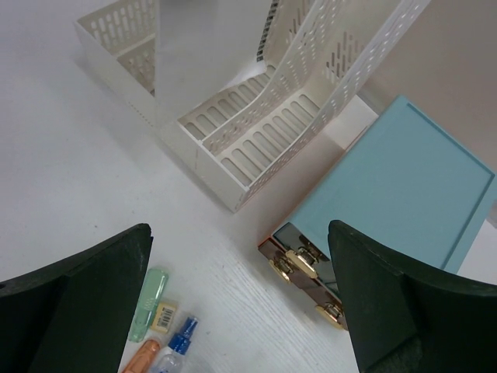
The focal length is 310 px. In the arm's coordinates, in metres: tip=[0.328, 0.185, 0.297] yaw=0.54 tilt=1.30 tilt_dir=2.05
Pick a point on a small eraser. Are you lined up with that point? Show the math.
Small eraser: pixel (166, 310)
Spot straight below the gripper: (203, 289)
Gap right in the picture ≈ -0.042 m
Gap up in the picture ≈ -0.026 m
Picture right, in the arm's axes = (cos(yaw), sin(yaw)) = (cos(0.54), sin(0.54)) = (0.858, 0.514)
Picture up, in the arm's axes = (-sin(yaw), cos(yaw)) = (-0.514, 0.858)
Move = gap right · picture right + gap up · picture up = -0.042 · (0.858, 0.514) + (-0.026) · (-0.514, 0.858) = (-0.023, -0.044) m
Goal = tip + move = (0.328, 0.185) + (-0.023, -0.044) = (0.305, 0.141) m
Length of the move = √((-0.023)² + (-0.044)²) = 0.050 m
Lined up (within 0.02 m)? 0.050 ≥ 0.02, so no
